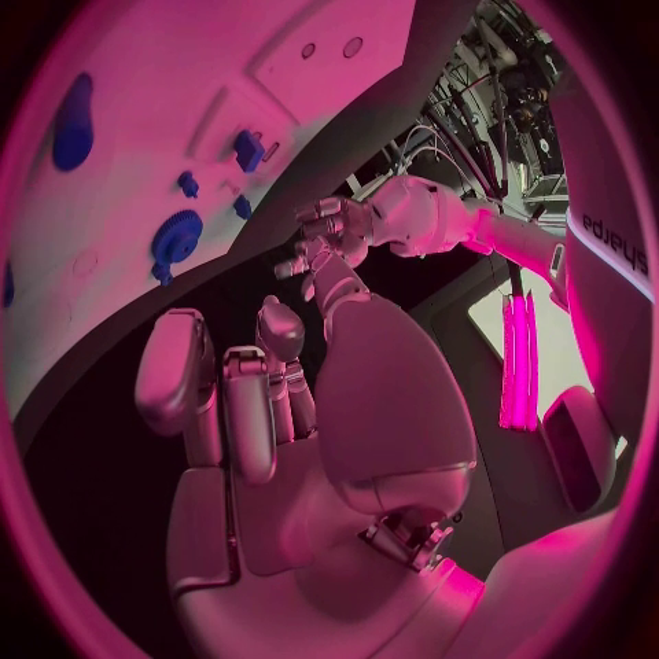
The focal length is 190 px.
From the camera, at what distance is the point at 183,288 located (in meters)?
0.292

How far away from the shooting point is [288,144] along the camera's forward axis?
175 millimetres

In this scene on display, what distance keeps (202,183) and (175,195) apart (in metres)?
0.030

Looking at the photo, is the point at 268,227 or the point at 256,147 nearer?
the point at 256,147

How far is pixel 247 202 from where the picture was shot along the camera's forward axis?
213mm

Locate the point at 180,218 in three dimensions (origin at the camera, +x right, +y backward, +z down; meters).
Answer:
(-0.139, -0.135, -0.085)

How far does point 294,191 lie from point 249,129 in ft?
0.796

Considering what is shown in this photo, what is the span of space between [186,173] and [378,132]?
1.394 ft

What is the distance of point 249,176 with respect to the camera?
18.5cm

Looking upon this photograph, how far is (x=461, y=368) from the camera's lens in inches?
65.41

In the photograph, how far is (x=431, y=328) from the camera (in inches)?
94.86

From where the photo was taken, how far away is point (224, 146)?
0.364 feet

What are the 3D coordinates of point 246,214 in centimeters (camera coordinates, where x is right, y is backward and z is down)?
(-10.2, -21.5, -12.1)

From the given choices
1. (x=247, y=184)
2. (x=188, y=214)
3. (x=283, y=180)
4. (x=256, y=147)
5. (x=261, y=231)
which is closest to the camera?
(x=256, y=147)

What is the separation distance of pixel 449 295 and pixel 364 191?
7.016 ft

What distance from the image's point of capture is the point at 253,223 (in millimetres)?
325

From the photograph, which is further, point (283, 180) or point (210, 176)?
point (283, 180)

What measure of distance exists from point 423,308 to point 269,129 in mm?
3253

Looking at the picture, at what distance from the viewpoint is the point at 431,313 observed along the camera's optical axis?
2.621 m

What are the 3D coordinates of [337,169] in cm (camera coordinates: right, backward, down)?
(3.3, -40.0, -32.1)

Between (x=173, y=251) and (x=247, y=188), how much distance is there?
0.117 m

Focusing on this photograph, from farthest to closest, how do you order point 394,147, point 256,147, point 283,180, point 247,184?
1. point 394,147
2. point 283,180
3. point 247,184
4. point 256,147

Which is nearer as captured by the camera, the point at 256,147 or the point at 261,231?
the point at 256,147
